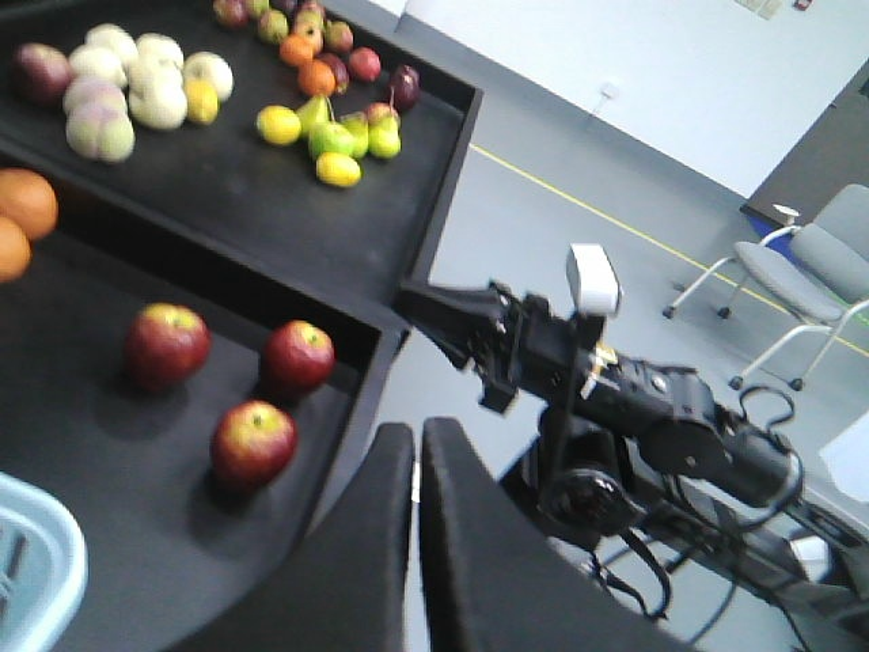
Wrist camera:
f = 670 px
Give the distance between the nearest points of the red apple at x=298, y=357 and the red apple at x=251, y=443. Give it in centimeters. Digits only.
8
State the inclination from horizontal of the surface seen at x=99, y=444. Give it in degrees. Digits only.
0
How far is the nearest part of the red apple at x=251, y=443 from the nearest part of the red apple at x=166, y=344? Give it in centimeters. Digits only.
7
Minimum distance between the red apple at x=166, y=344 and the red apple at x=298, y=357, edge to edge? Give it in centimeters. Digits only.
6
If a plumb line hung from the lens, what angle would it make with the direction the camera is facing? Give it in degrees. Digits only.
57
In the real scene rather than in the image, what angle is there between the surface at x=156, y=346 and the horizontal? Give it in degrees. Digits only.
58
